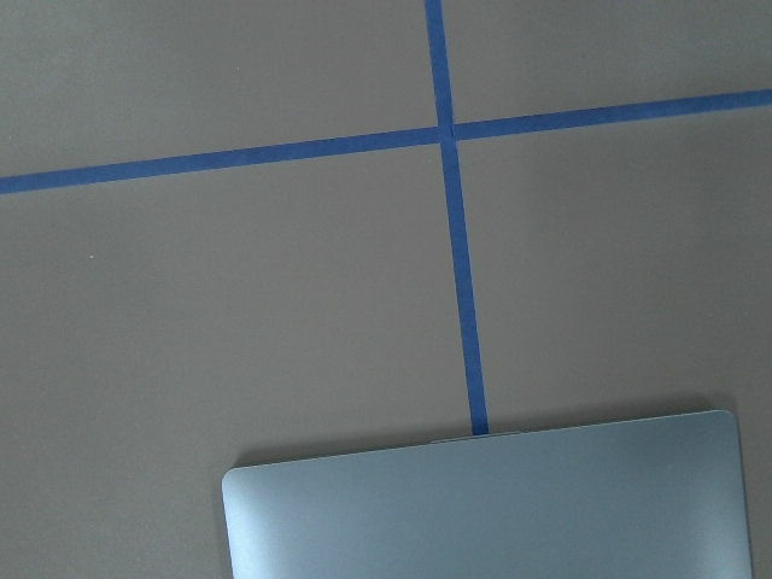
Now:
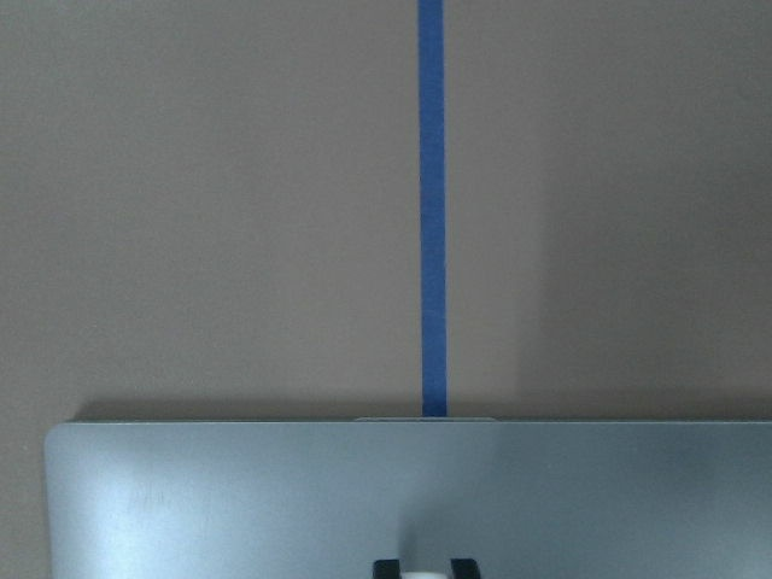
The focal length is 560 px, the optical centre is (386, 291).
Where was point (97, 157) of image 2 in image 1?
[237, 287]
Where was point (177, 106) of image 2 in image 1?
[289, 249]
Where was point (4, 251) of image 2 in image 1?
[177, 357]
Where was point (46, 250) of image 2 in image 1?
[207, 353]
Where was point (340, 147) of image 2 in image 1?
[400, 265]
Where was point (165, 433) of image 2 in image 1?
[304, 467]
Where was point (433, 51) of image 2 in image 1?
[454, 198]
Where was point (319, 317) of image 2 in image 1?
[397, 377]
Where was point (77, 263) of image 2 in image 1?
[230, 359]
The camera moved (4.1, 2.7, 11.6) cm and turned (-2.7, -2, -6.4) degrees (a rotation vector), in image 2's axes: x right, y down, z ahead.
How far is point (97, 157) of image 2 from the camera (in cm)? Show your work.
Same point in image 1: (237, 287)
Lens distortion: small
Corrected for the turn = (237, 287) rotated by (2.7, 2, 6.4) degrees = (260, 245)
Shift in x = 260 - 97 = 163 px
Pixels from centre = 260 - 386 = -126 px
Depth = (focal length · move right - pixels from centre · move ahead) / shift = (560 · 4.1 - (-126) · 11.6) / 163 = (2296 - (-1461.6)) / 163 = 3757.6 / 163 = 23.1 cm
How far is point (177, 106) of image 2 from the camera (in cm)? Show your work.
Same point in image 1: (289, 249)
Lens distortion: small
Corrected for the turn = (289, 249) rotated by (2.7, 2, 6.4) degrees = (315, 213)
Shift in x = 315 - 177 = 138 px
Pixels from centre = 315 - 386 = -71 px
Depth = (focal length · move right - pixels from centre · move ahead) / shift = (560 · 4.1 - (-71) · 11.6) / 138 = (2296 - (-823.6)) / 138 = 3119.6 / 138 = 22.6 cm
